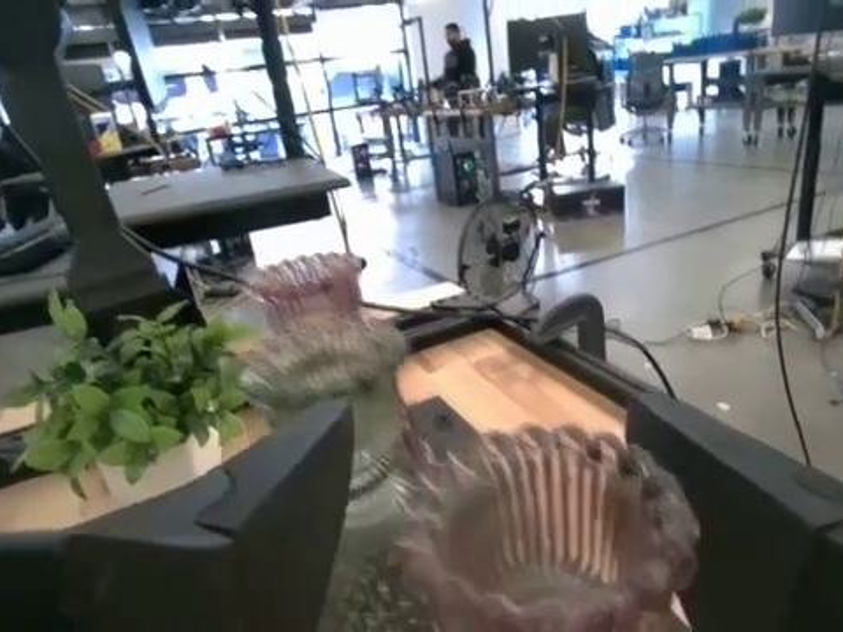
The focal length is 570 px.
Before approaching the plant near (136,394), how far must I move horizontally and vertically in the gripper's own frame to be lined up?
8.1 inches to the left, then 4.5 inches down
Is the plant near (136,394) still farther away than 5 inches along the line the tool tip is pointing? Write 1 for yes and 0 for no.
1
